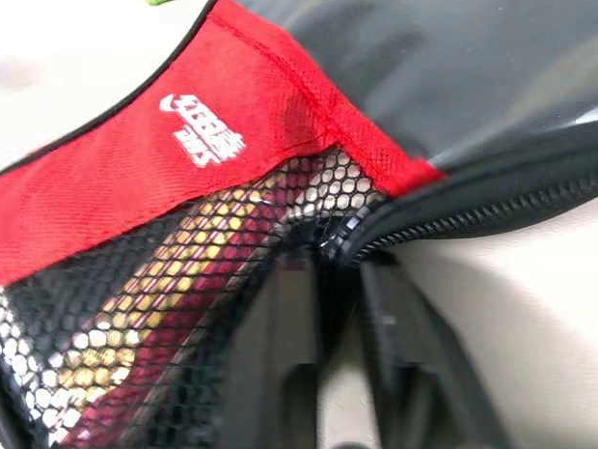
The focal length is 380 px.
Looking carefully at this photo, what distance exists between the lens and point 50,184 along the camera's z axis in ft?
0.386

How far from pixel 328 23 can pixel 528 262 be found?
9.0cm

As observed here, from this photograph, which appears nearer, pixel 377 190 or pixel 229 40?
pixel 377 190

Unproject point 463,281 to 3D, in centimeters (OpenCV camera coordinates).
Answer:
(3.9, 1.4, 9.1)

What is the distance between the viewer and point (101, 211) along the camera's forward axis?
0.342 feet

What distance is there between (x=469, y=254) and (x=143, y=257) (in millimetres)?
81

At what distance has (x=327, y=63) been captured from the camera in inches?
4.42

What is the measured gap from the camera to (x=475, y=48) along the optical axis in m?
0.098

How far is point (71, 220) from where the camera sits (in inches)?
4.12

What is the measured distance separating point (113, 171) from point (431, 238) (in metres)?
0.089

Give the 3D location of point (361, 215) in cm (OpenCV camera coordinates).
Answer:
(1.4, -0.2, 8.9)

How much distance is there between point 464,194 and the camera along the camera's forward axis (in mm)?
81

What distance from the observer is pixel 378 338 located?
0.066 m

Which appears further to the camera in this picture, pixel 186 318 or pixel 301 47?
pixel 301 47

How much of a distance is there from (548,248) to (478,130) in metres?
0.032

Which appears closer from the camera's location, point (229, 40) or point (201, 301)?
point (201, 301)

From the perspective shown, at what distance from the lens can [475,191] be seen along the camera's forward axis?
0.263 ft

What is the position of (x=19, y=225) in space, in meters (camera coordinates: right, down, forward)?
(-0.082, 0.000, 0.109)

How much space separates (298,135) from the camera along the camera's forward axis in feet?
0.336

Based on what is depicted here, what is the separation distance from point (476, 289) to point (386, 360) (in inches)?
1.55

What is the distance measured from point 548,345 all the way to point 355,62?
87 mm
